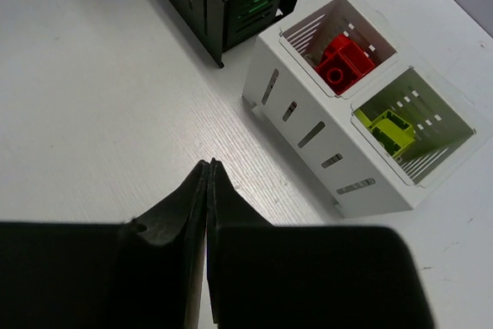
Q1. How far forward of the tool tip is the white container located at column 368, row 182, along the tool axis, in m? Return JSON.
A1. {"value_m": 0.062}

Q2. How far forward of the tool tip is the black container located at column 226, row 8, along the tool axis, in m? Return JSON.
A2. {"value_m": 0.214}

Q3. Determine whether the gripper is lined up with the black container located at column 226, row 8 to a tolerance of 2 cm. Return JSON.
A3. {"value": false}

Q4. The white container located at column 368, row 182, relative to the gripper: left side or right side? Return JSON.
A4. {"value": "right"}

